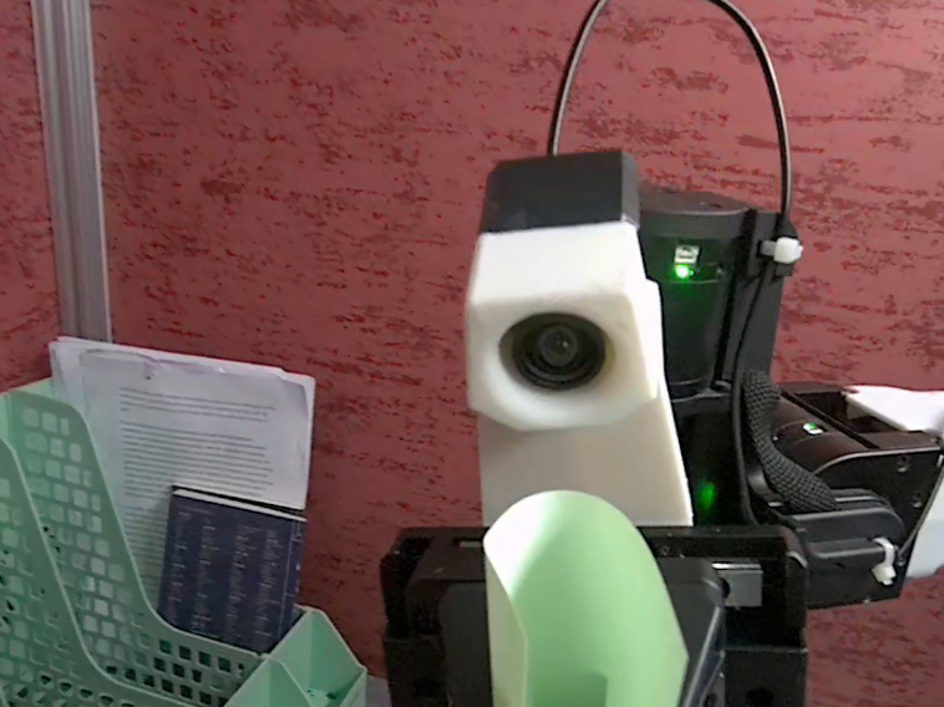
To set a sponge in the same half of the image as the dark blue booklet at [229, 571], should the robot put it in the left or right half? left
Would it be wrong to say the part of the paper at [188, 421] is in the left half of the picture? no
